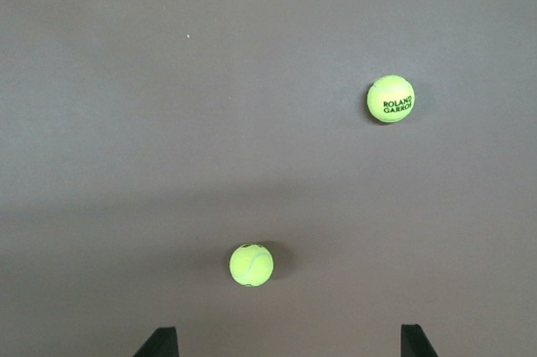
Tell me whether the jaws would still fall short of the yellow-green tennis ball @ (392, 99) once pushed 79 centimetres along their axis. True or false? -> False.
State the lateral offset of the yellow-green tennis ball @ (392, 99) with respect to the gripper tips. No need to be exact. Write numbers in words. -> Twelve centimetres to the right.
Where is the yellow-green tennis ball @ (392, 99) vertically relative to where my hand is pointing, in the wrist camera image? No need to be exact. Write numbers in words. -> Fifteen centimetres up.
